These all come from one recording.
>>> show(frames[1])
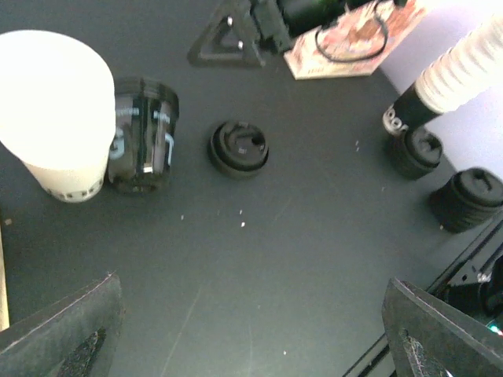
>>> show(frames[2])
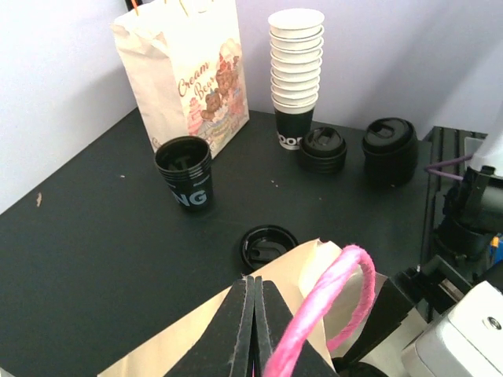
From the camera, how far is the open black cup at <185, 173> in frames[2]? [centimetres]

45.8 centimetres

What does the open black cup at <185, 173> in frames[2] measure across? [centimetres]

7.7 centimetres

